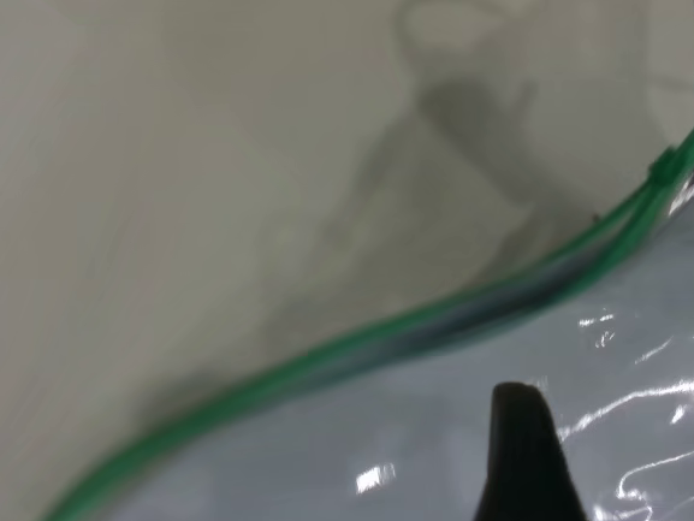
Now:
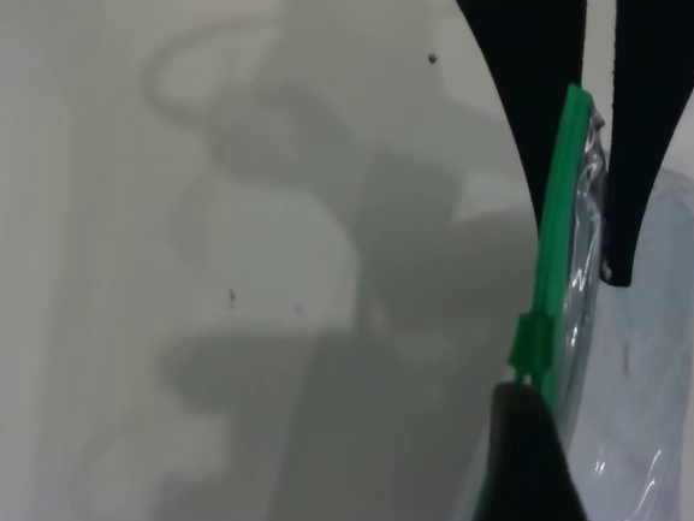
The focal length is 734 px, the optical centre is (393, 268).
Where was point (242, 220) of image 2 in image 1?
[385, 300]
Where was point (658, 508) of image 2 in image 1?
out of view
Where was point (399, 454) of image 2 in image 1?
out of view
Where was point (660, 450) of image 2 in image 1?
out of view
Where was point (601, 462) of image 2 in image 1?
out of view
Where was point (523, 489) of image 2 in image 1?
on the gripper
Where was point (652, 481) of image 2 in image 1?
out of view
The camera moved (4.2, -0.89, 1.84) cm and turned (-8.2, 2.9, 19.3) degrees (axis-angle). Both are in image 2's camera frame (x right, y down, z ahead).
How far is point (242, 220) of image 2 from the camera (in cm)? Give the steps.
Match in image 1: (385, 300)
Lens distortion: small
With the camera's turn undone = (385, 300) rotated by (8.2, -2.9, -19.3) degrees = (342, 204)
Parallax in x = 342 - 242 = 100 px
Pixels from centre = 342 - 393 = -51 px
Depth = (focal length * move right - pixels from centre * move ahead) / parallax = (734 * 4.2 - (-51) * 1.84) / 100 = (3082.8 - (-93.84)) / 100 = 3176.64 / 100 = 31.8 cm
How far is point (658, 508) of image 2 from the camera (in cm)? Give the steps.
Match in image 1: out of view, so can't triangulate
Depth by eye ~ 34.2 cm
